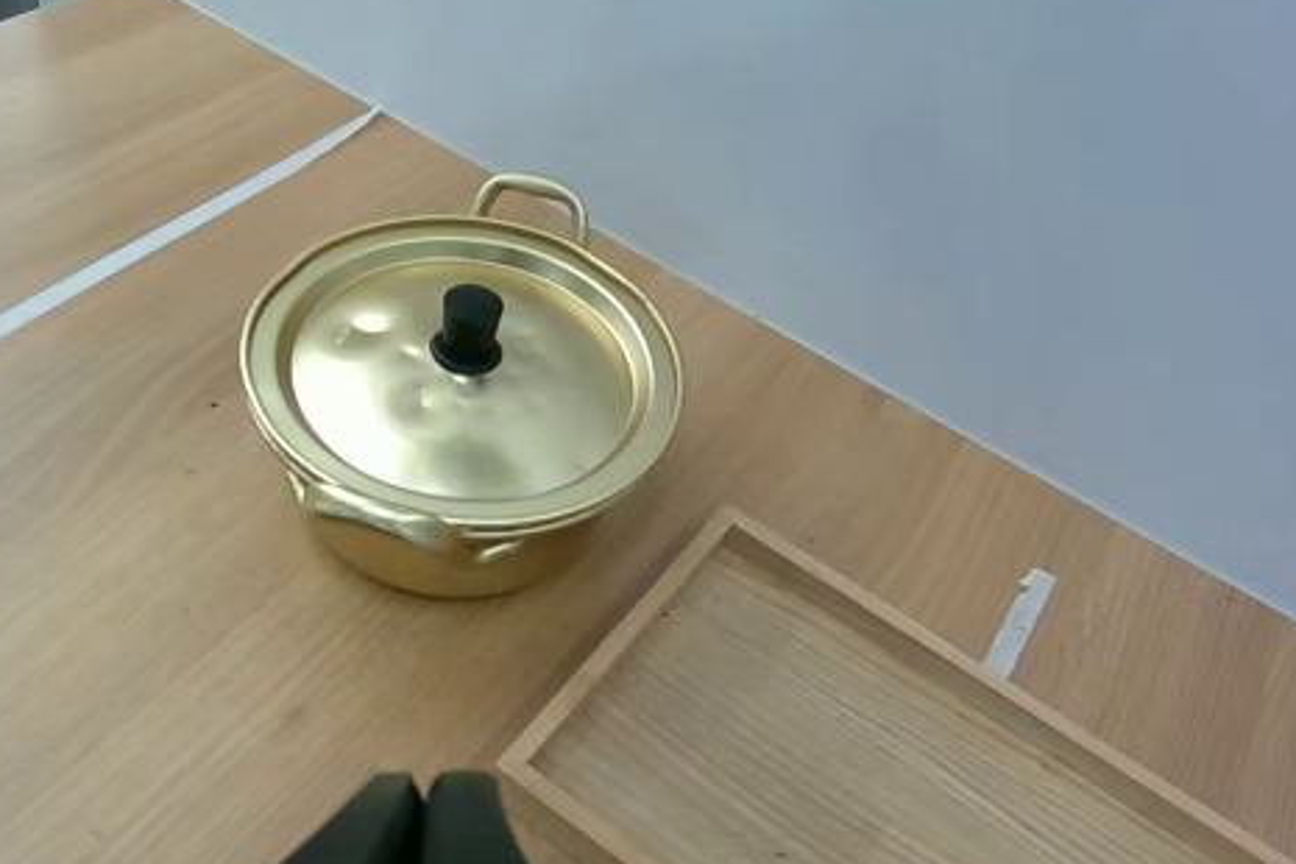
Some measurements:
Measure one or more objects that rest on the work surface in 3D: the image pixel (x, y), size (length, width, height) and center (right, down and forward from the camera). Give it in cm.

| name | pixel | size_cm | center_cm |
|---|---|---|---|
| gold pot | [450, 405] | [16.6, 16.2, 10.0] | [-7.5, -1.1, 43.5] |

